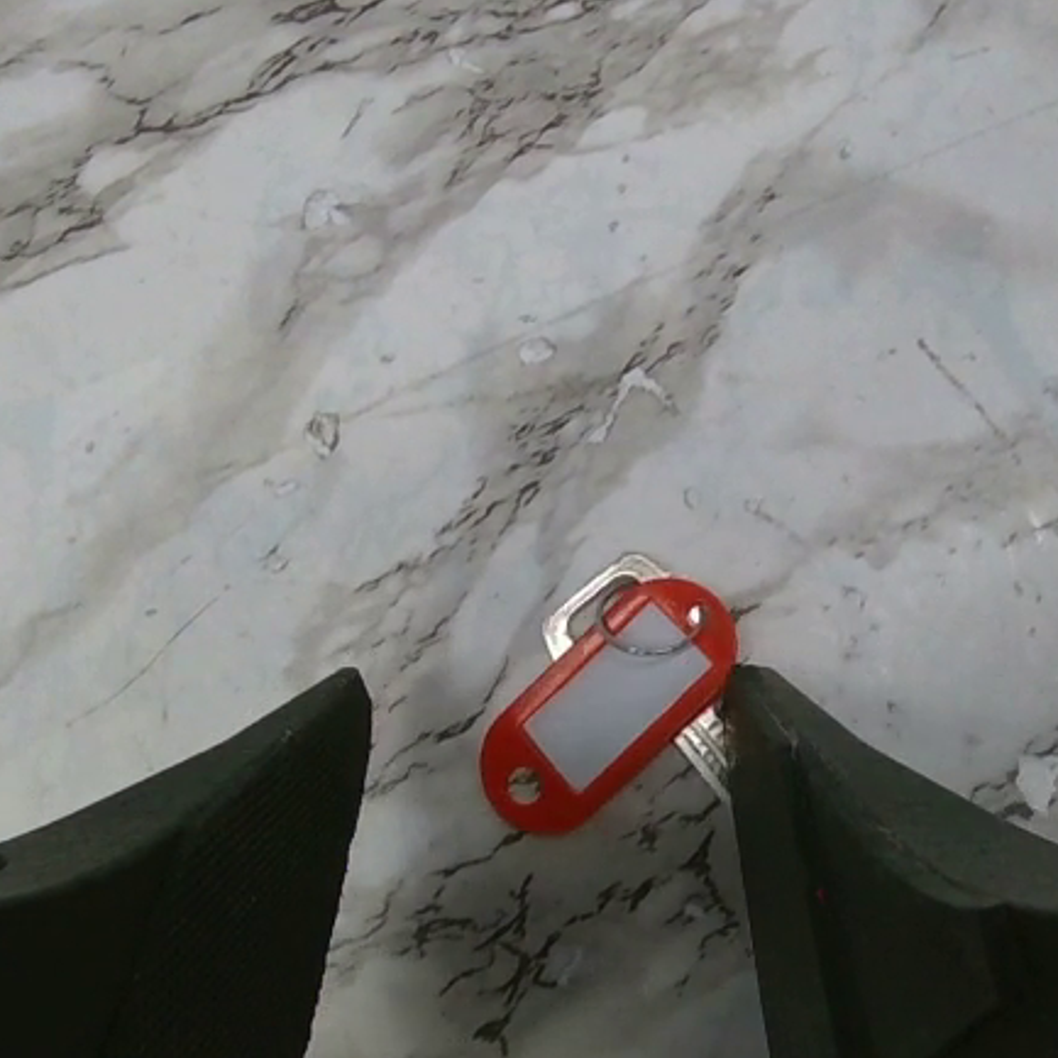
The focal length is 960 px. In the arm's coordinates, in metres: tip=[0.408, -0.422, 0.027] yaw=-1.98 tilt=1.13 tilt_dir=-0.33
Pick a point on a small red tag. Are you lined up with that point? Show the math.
Small red tag: at (602, 707)
Where the gripper would land, going straight down: (551, 691)
Offset right in the image ≈ 0.008 m
Offset up in the image ≈ -0.003 m
Image right, in the arm's axes = (cos(yaw), sin(yaw)) = (cos(-1.98), sin(-1.98)) = (-0.398, -0.917)
Image up, in the arm's axes = (-sin(yaw), cos(yaw)) = (0.917, -0.398)
Move = offset right × image right + offset up × image up = 0.008 × (-0.398, -0.917) + (-0.003) × (0.917, -0.398) = (-0.006, -0.006) m
New position = tip + move = (0.408, -0.422) + (-0.006, -0.006) = (0.402, -0.428) m
Distance to move = √((-0.006)² + (-0.006)²) = 0.008 m
Lined up (within 0.02 m)? 0.008 < 0.02, so yes
